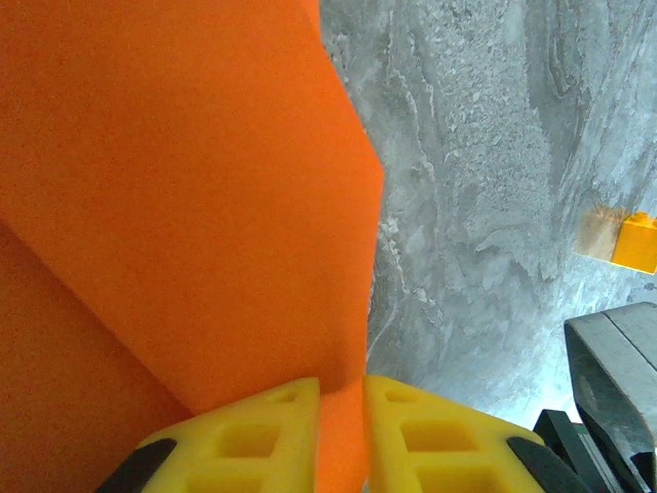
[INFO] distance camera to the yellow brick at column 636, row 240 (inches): 13.2
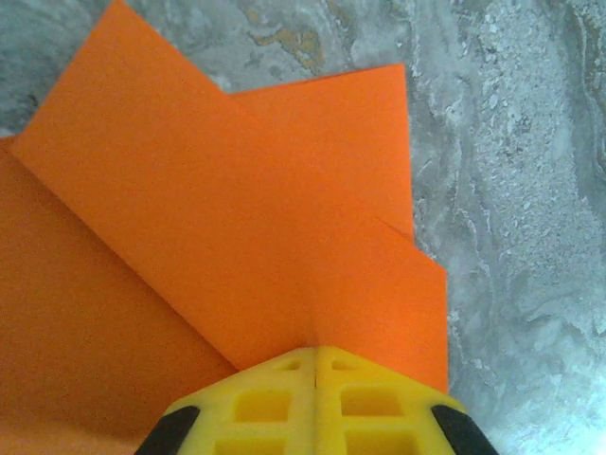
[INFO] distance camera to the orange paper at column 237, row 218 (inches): 2.7
